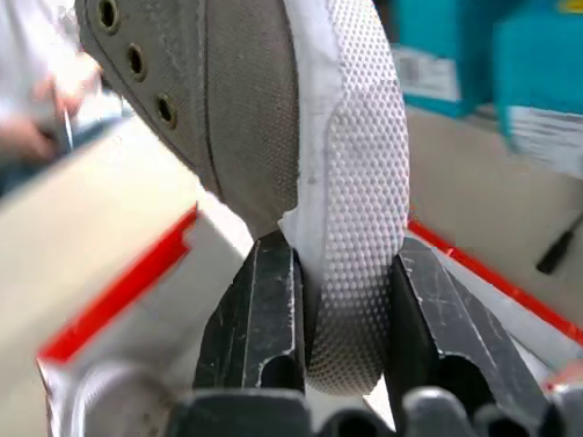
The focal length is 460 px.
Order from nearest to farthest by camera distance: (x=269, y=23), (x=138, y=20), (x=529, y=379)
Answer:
(x=529, y=379) → (x=269, y=23) → (x=138, y=20)

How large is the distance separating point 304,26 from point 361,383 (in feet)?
0.211

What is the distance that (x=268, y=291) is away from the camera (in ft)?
0.228

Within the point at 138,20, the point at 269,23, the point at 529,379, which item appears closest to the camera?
the point at 529,379

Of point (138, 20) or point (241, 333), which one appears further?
point (138, 20)

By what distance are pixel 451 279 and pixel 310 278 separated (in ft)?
0.076

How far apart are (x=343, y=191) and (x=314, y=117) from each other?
0.044ft

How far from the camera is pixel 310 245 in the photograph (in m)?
0.077

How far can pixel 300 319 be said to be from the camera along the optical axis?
2.61 inches

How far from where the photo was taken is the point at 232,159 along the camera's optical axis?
109 mm

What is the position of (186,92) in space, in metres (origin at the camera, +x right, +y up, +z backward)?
(-0.026, 0.031, -0.115)

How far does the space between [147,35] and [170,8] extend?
0.57 inches

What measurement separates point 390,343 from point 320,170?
0.033 meters

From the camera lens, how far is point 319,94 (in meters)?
0.076

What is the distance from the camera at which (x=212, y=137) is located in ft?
0.369

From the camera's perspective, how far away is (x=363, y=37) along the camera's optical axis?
8.0 cm

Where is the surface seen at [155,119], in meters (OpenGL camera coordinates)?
(-0.040, 0.029, -0.135)

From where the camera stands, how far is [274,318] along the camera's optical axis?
65 millimetres

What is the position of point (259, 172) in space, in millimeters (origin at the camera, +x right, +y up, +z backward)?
(-7, 10, -100)

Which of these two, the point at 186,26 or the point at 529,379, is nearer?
the point at 529,379

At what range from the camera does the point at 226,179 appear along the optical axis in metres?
0.117

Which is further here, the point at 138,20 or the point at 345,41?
the point at 138,20

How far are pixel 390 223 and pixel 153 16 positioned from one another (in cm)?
8.4
